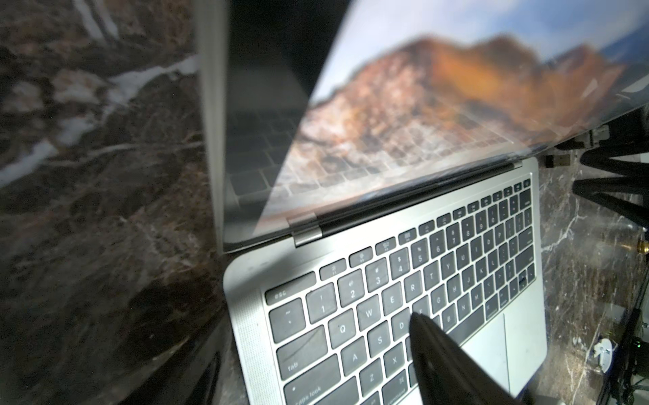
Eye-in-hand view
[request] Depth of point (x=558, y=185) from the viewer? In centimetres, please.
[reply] 28.2 cm
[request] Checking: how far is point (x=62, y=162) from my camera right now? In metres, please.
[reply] 0.077 m
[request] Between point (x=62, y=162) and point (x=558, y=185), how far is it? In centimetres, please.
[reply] 43.5 cm
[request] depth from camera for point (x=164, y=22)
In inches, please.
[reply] 3.5 in
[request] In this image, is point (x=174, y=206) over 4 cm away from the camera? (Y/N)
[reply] Y
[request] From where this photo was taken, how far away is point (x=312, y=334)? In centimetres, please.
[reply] 11.7 cm
